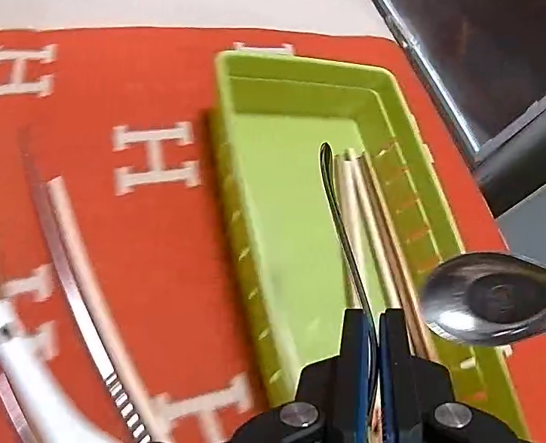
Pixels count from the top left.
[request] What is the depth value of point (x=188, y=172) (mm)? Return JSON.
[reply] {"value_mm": 263}
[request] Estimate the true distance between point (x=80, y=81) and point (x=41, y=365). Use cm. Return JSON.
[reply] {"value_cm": 16.9}
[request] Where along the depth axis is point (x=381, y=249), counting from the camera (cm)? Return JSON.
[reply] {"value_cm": 27.5}
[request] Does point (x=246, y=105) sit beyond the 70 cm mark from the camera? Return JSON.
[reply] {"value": false}
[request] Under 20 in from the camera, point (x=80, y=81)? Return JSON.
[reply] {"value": true}
